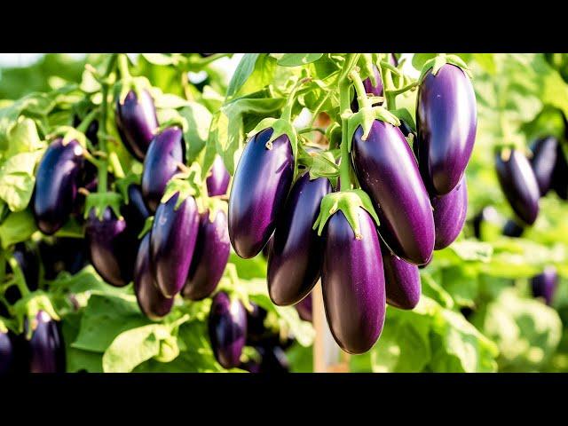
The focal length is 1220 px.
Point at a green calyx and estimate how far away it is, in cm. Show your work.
Location: (347, 209)
Endpoints: (318, 215), (372, 205)
Span in pixels = √((372 - 318)² + (215 - 205)²) = 55 px
True span ≈ 5.4 cm
Depth = focal length · true span / span in pixels = 1220 · 5.4 / 55 = 119.8 cm
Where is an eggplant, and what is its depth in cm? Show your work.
Location: (396, 191)
Endpoints: (373, 123), (422, 264)
Span in pixels = √((422 - 373)² + (264 - 123)²) = 149 px
True span ≈ 14.8 cm
Depth = focal length · true span / span in pixels = 1220 · 14.8 / 149 = 121.2 cm
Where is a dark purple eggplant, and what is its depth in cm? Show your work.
Location: (353, 282)
Endpoints: (341, 211), (357, 351)
Span in pixels = √((357 - 341)² + (351 - 211)²) = 141 px
True span ≈ 13.9 cm
Depth = focal length · true span / span in pixels = 1220 · 13.9 / 141 = 120.3 cm
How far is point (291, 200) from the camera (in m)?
1.27
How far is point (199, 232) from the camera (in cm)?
157.4
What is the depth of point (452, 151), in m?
1.24
